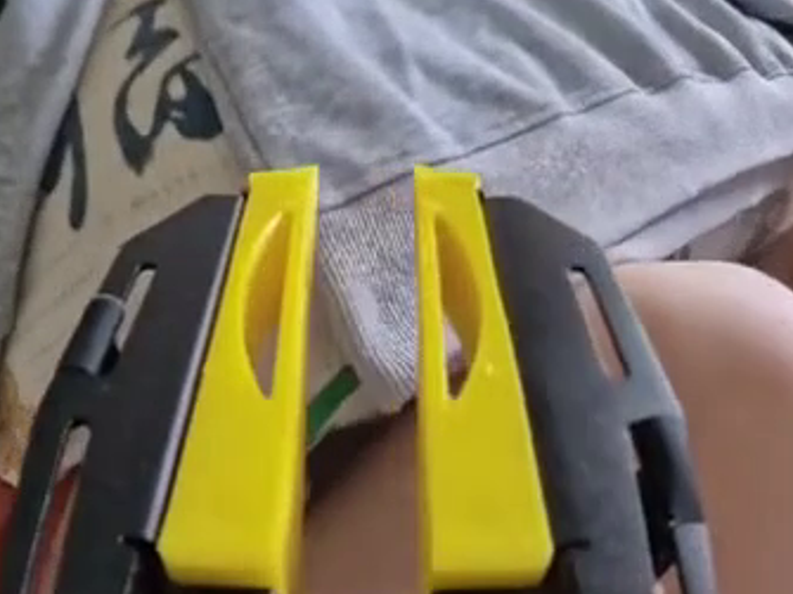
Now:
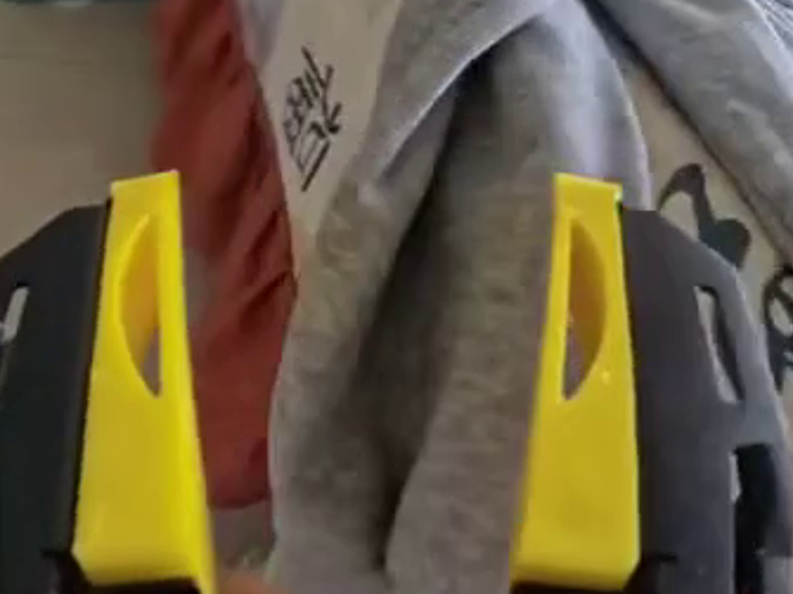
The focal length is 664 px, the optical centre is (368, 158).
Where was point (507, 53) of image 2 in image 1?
out of view
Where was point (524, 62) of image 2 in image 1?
out of view
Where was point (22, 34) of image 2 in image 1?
out of view
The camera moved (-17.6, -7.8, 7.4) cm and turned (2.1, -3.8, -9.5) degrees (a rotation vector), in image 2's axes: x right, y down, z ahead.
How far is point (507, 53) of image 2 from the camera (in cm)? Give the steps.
In image 1: out of view, so can't triangulate
Depth by eye ~ 21.6 cm
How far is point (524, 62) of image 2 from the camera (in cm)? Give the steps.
In image 1: out of view, so can't triangulate
Depth by eye ~ 21.4 cm
